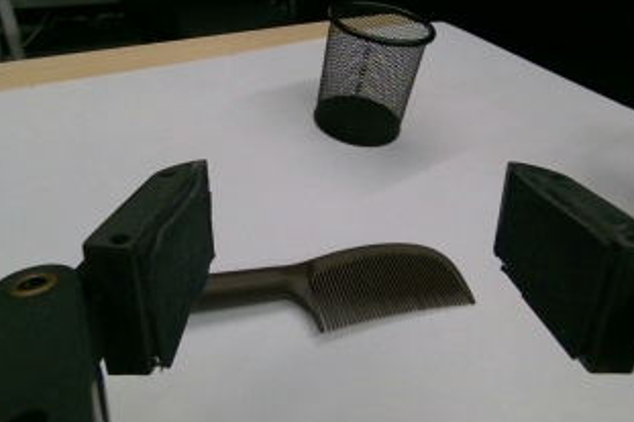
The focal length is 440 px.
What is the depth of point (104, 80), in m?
0.410
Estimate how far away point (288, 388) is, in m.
0.217
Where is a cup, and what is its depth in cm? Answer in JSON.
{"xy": [365, 94], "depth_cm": 36.4}
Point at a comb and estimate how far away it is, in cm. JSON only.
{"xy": [361, 284], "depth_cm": 26.6}
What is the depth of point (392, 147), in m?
0.402
